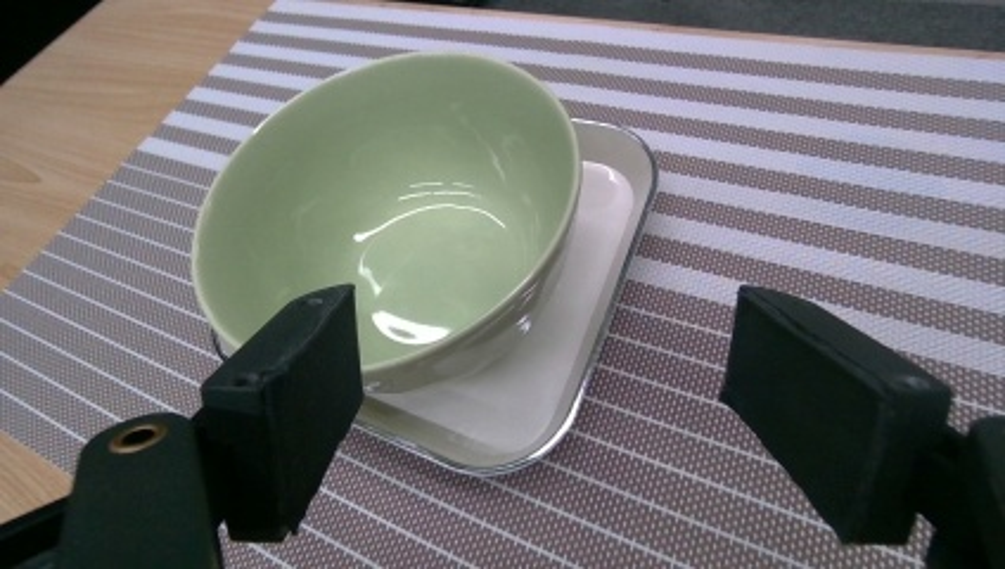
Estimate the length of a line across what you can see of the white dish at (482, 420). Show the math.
Real size ~ 13.6 cm
Opposite edges: (432, 458), (653, 167)
Size in pixels = sqrt((653 - 432)**2 + (458 - 167)**2) = 365 px
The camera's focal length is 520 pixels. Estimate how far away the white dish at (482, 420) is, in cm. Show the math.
Distance from the camera = focal length * real size / size in pixels = 520 * 13.6 / 365 = 19.4 cm
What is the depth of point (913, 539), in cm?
13.5
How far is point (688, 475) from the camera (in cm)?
16.3
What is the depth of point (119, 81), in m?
0.351
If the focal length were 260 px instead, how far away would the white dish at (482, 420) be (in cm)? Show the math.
Distance from the camera = focal length * real size / size in pixels = 260 * 13.6 / 365 = 9.7 cm
